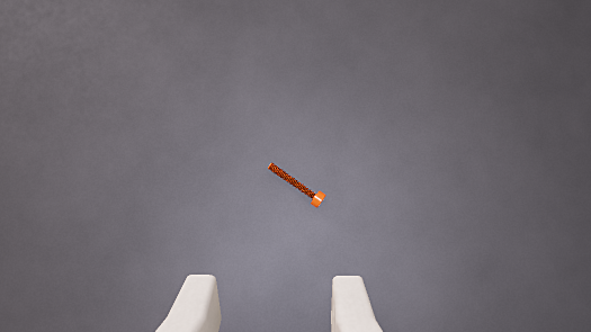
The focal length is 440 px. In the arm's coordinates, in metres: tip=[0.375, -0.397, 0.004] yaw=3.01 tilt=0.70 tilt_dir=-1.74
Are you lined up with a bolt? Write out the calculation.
Bolt: pixel (298, 186)
Going straight down, the gripper lands at: (279, 287)
Gap right in the picture ≈ 0.009 m
Gap up in the picture ≈ 0.047 m
Picture right, in the arm's axes = (cos(yaw), sin(yaw)) = (cos(3.01), sin(3.01)) = (-0.991, 0.131)
Picture up, in the arm's axes = (-sin(yaw), cos(yaw)) = (-0.131, -0.991)
Move = gap right * picture right + gap up * picture up = 0.009 * (-0.991, 0.131) + 0.047 * (-0.131, -0.991) = (-0.015, -0.045) m
Goal = tip + move = (0.375, -0.397) + (-0.015, -0.045) = (0.360, -0.442) m
Distance to move = sqrt((-0.015)^2 + (-0.045)^2) = 0.047 m
Lined up (within 0.02 m)? 0.047 >= 0.02, so no
